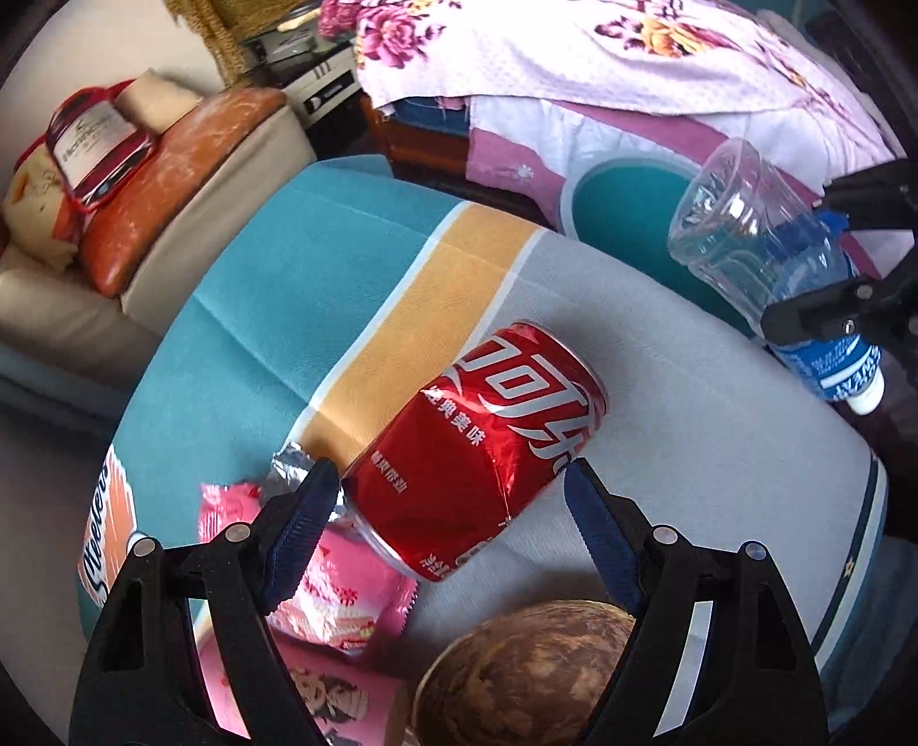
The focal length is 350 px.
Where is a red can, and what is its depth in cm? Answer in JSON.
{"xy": [470, 451], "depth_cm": 11.0}
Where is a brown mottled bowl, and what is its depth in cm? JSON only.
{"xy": [537, 661], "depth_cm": 11.9}
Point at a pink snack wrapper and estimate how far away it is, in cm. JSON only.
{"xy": [351, 599], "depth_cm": 11.2}
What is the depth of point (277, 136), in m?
0.650
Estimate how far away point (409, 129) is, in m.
0.566
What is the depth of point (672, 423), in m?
0.145
